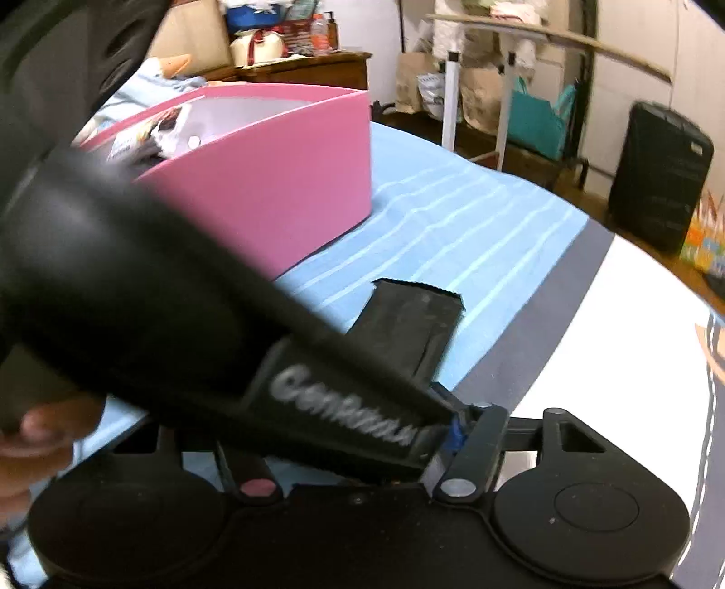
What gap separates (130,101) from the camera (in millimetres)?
616

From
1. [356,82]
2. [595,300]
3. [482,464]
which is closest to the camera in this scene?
[482,464]

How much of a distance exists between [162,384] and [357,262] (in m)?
0.231

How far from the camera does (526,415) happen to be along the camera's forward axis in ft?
0.563

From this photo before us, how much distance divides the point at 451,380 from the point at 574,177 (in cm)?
160.6

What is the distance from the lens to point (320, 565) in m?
0.037

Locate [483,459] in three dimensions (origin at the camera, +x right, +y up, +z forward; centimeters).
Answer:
(2.8, -3.3, 6.6)

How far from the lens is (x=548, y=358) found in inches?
7.71

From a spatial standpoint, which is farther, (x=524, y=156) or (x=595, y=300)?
(x=524, y=156)

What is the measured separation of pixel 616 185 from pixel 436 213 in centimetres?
119.9

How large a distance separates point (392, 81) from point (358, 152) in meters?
1.718

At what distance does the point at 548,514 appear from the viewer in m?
0.041

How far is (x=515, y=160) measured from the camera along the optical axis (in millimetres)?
1338

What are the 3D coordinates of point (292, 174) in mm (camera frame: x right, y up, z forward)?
(-40, 87, 197)

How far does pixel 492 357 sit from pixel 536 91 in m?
1.652

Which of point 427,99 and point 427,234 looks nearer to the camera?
point 427,234

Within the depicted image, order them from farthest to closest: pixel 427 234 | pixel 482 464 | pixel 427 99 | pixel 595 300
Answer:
pixel 427 99, pixel 427 234, pixel 595 300, pixel 482 464

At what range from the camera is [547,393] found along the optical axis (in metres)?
0.178

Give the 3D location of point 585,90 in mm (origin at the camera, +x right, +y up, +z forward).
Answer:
(968, 937, 926)

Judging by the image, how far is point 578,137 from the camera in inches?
43.22

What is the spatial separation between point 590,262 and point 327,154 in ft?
0.830

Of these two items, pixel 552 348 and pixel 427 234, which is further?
pixel 427 234

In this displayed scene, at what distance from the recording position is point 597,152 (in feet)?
3.538
